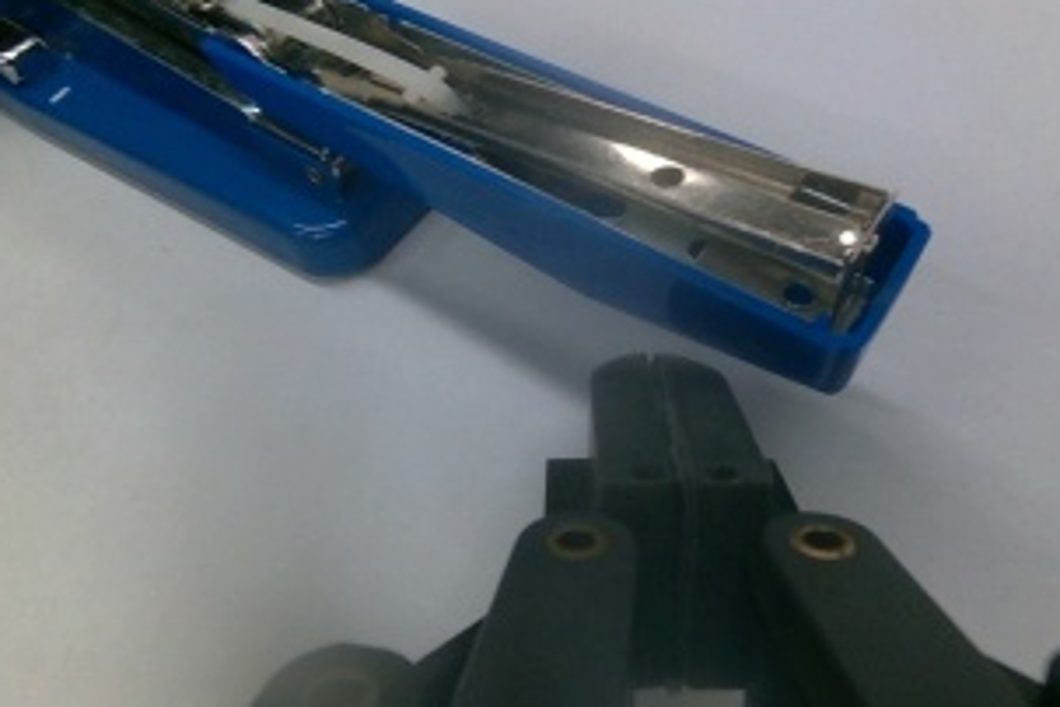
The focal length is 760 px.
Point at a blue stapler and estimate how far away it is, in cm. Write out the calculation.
Pixel: (299, 106)
Opposite edges: (372, 260), (461, 28)
Size in the image = √((461 - 372)² + (260 - 28)²) = 248 px
Actual size ≈ 4.2 cm
Distance from the camera = focal length · actual size / size in the image = 760 · 4.2 / 248 = 12.9 cm
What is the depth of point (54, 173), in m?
0.154
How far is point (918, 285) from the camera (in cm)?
13.2
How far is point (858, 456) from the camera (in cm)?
11.6
